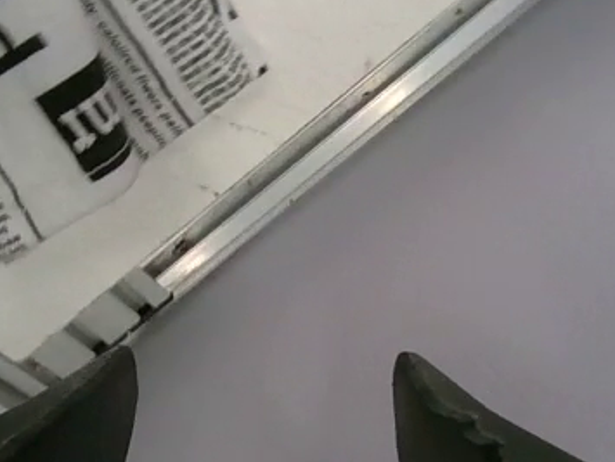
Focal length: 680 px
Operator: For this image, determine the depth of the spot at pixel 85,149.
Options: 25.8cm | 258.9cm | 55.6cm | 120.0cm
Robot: 25.8cm
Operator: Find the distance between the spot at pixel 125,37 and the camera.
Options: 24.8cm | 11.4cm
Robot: 24.8cm
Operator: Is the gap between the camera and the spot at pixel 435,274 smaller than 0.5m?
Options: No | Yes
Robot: Yes
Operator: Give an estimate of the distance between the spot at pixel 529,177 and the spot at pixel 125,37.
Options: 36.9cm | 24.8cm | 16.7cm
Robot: 16.7cm
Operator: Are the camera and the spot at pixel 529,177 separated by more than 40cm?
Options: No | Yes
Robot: No
